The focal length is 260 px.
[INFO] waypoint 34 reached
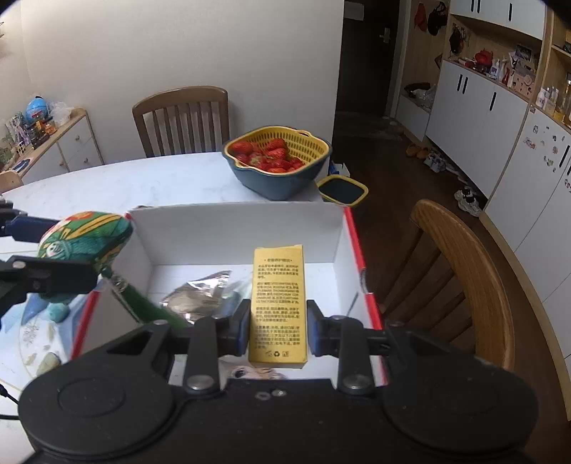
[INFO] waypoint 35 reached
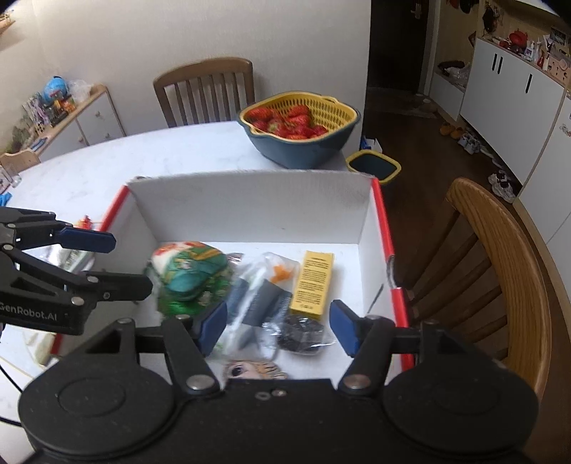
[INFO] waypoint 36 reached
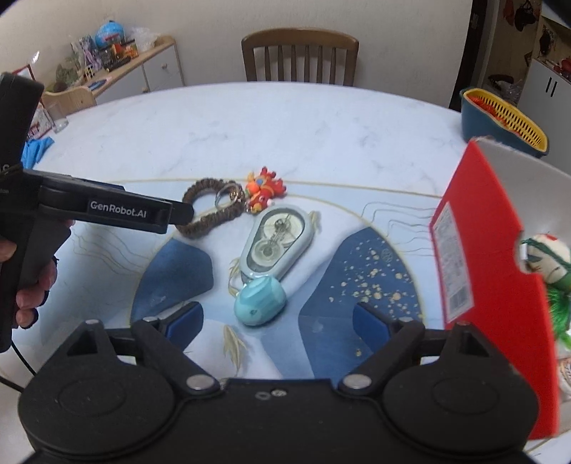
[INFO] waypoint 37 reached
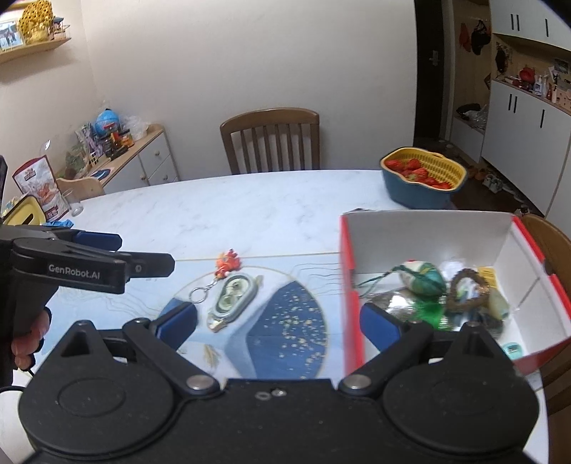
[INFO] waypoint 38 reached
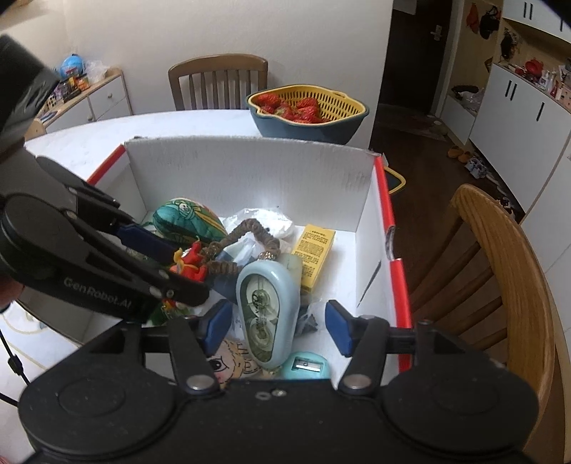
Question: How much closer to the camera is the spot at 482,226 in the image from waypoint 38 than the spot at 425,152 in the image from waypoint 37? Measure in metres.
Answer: 0.178 metres

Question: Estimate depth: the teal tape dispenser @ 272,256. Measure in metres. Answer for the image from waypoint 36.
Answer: 0.217 metres

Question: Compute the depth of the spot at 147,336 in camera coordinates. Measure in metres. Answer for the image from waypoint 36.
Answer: 0.074 metres

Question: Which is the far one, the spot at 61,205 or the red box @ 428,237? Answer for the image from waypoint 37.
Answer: the spot at 61,205

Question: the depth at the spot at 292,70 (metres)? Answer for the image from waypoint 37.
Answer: 1.038 metres

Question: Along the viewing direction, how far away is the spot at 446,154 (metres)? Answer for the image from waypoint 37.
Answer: 2.313 metres

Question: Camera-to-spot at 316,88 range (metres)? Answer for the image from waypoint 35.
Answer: 1.106 metres

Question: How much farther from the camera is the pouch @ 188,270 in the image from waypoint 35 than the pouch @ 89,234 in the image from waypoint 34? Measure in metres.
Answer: 0.084 metres

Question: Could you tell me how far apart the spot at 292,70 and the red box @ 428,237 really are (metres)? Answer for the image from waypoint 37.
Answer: 1.069 metres

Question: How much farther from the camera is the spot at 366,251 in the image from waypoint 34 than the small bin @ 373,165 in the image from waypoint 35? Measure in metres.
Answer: 0.219 metres

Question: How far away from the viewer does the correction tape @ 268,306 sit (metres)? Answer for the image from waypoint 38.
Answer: 0.185 metres

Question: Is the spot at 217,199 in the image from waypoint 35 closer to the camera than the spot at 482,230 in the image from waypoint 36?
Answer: no

